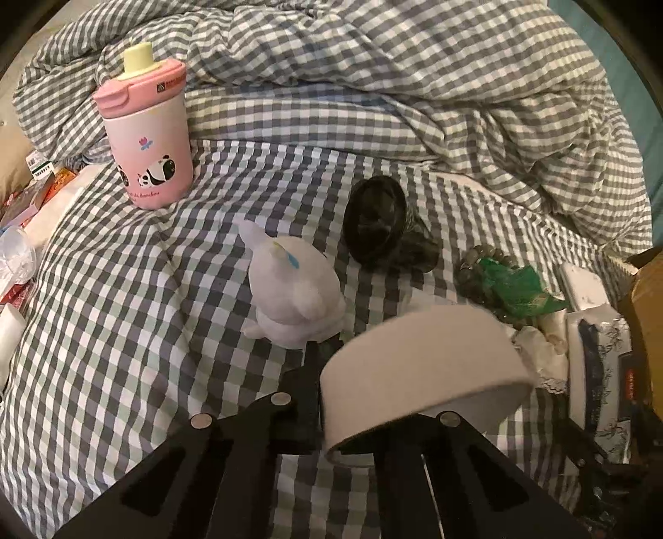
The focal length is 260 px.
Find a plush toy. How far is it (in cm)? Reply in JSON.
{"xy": [298, 290], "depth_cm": 9.7}
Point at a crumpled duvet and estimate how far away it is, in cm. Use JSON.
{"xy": [414, 83], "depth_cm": 18.5}
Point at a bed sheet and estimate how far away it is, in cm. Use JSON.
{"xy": [123, 331], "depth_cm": 12.8}
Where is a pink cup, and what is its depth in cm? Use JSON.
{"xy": [144, 137], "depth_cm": 14.5}
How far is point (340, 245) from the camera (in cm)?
18.3
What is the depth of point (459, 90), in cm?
18.3
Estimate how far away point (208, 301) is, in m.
0.147
